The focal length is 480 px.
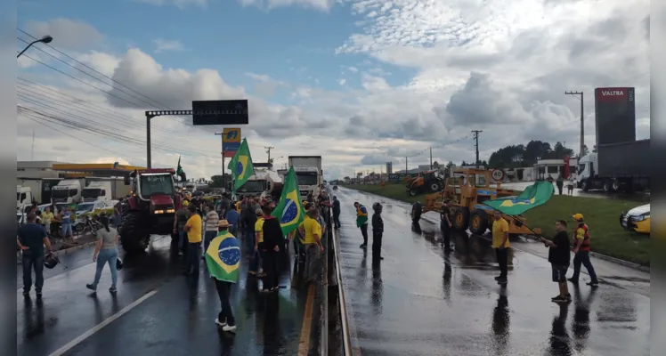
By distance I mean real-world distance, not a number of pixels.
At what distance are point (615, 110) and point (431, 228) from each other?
3912 centimetres

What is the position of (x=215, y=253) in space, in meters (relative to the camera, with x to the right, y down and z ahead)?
(-1.81, 1.16, 7.38)

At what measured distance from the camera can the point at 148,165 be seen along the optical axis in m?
29.9

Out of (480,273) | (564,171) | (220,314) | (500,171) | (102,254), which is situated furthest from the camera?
(564,171)

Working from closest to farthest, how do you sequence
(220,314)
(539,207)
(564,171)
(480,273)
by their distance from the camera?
(220,314)
(480,273)
(539,207)
(564,171)

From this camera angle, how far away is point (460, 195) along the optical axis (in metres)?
22.8

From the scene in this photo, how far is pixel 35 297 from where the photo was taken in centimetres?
984

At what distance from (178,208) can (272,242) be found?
8557mm

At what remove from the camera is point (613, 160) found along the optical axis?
38219 millimetres

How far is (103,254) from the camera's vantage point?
980cm

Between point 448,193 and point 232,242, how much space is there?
18.5 metres

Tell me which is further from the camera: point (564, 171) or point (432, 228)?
point (564, 171)

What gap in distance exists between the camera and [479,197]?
21.7m

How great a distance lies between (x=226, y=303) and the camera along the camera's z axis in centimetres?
749

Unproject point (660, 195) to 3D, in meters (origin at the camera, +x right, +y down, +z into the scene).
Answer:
(1.02, 0.05, 1.49)

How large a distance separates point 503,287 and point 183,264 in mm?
8579

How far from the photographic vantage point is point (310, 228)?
11.0m

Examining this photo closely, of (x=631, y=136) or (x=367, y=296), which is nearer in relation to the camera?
(x=367, y=296)

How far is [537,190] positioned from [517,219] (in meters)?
6.51

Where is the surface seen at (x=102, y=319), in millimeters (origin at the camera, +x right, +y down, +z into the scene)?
(-3959, 2427, 8250)

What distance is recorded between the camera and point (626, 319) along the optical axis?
8.72 meters

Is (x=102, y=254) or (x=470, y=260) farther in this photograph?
(x=470, y=260)

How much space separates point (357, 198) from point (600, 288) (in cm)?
5048
